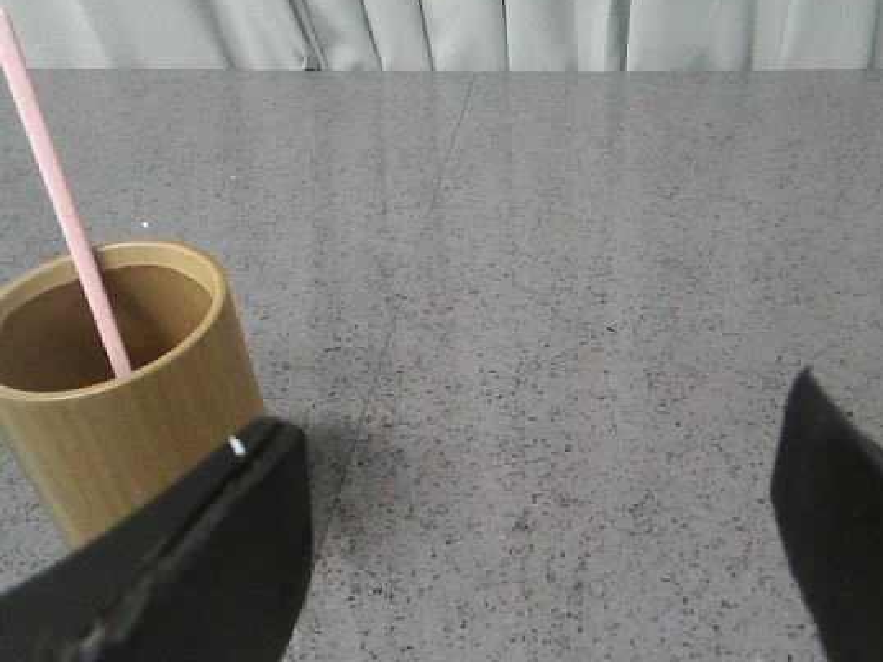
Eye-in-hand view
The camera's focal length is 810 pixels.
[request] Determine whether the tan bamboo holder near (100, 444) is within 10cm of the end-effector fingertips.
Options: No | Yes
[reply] No
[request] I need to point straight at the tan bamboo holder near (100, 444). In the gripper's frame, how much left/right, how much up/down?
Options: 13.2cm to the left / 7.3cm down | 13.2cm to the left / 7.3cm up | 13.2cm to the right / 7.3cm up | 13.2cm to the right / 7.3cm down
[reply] 13.2cm to the left / 7.3cm down
